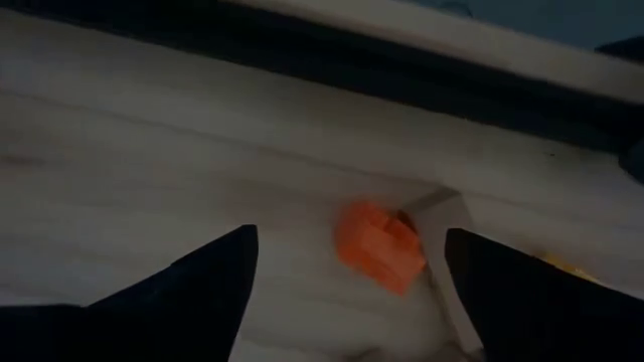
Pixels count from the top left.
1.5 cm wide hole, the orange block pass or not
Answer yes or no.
No

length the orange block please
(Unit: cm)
4.4

